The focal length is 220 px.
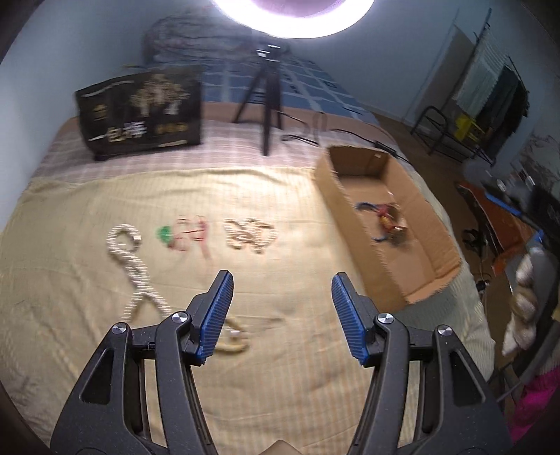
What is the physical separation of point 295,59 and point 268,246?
4.536 ft

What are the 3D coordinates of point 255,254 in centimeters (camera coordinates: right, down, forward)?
(-3.0, 4.1, 26.0)

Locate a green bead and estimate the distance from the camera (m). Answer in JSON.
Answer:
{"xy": [165, 235], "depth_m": 0.245}

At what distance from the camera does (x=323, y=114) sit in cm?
55.7

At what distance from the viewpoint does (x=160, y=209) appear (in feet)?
0.87

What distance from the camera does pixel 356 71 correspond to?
55.18 inches

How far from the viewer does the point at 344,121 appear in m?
0.56

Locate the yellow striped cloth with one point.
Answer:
(70,280)

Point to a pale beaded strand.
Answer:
(235, 341)

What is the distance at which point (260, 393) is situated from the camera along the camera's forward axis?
6.59 inches

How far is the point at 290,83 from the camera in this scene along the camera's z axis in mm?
743

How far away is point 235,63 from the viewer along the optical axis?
79.6 cm

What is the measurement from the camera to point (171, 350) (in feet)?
0.18

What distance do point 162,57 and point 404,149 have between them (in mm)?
1678

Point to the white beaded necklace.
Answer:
[134,270]

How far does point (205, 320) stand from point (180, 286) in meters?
0.16

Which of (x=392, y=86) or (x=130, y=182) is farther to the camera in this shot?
(x=392, y=86)

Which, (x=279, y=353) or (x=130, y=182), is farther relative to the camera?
(x=130, y=182)

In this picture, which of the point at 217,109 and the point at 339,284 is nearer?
the point at 339,284

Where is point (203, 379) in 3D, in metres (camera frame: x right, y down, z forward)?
(-0.078, 0.159, 0.164)

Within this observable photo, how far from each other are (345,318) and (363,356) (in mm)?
26
